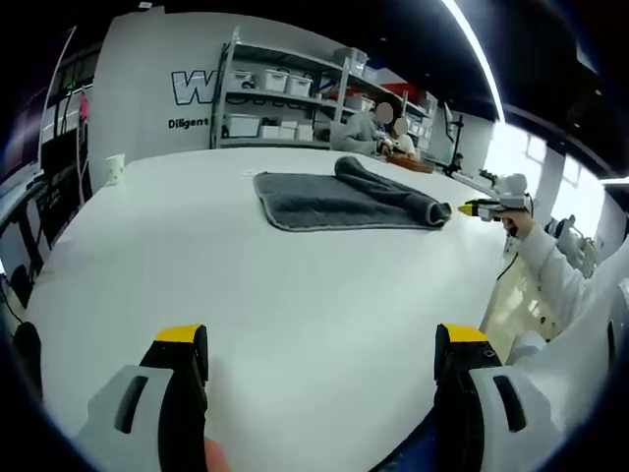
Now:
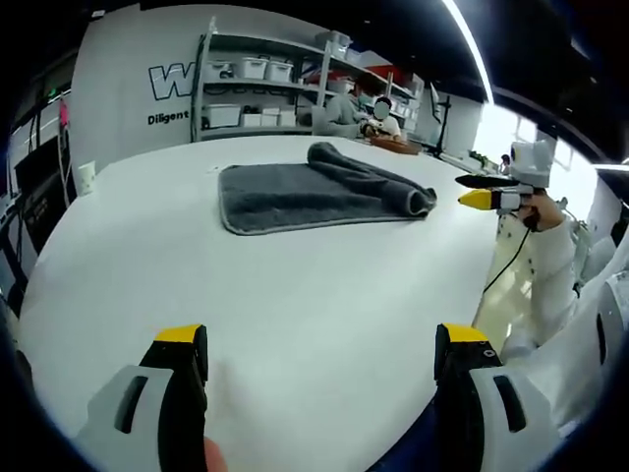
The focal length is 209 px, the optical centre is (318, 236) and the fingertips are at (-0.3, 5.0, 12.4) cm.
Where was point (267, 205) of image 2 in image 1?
[308, 206]
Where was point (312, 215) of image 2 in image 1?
[347, 219]
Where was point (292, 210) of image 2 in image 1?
[329, 213]
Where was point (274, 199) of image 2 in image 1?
[316, 201]
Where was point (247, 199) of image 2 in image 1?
[292, 200]
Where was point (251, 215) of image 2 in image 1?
[294, 215]
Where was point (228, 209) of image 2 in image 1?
[273, 208]
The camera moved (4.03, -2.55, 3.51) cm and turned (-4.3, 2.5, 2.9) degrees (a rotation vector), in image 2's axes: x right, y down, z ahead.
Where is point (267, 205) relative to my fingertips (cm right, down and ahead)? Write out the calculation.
Match in image 1: (308, 206)
Lens distortion: small
Corrected for the turn = (308, 206) rotated by (4.3, -2.5, -2.9) degrees = (297, 190)
Disparity in x = 297 − 267 = 30 px
Pixels from centre = 297 − 318 = -21 px
Depth = (focal length × move right − pixels from centre × move ahead) / disparity = (209 × 4.03 − (-21) × 3.51) / 30 = (842.27 − (-73.71)) / 30 = 915.98 / 30 = 30.5 cm
Right of the camera ≈ -7.6 cm
Down from the camera ≈ -4.7 cm
From the fingertips = (right, down, depth) − fingertips = (-7.6, -4.7, 30.5) − (-0.3, 5.0, 12.4) = (-7.3, -9.7, 18.1) cm
Between the fingers? no
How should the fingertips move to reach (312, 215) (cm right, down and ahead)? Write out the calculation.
Match in image 1: (347, 219)
Lens distortion: small
Corrected for the turn = (347, 219) rotated by (4.3, -2.5, -2.9) degrees = (337, 202)
Disparity in x = 337 − 312 = 25 px
Pixels from centre = 337 − 318 = 19 px
Depth = (focal length × move right − pixels from centre × move ahead) / disparity = (209 × 4.03 − 19 × 3.51) / 25 = (842.27 − 66.69) / 25 = 775.58 / 25 = 31.0 cm
Right of the camera = (x − centre x) × depth / focal length = (312 − 318) × 31.0 / 209 = -0.9 cm
Down from the camera = (y − centre y) × depth / focal length = (215 − 236) × 31.0 / 209 = -3.1 cm
From the fingertips = (right, down, depth) − fingertips = (-0.9, -3.1, 31.0) − (-0.3, 5.0, 12.4) = (-0.6, -8.1, 18.6) cm
Between the fingers? no
